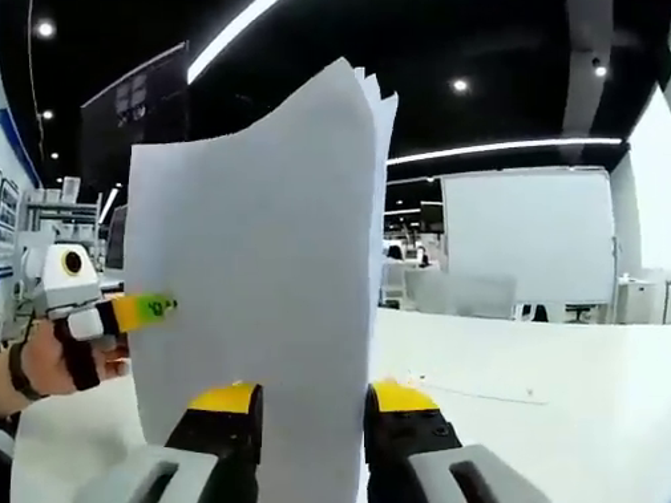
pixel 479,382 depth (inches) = 15.8
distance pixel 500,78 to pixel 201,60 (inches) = 115.9
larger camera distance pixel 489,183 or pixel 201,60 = pixel 201,60
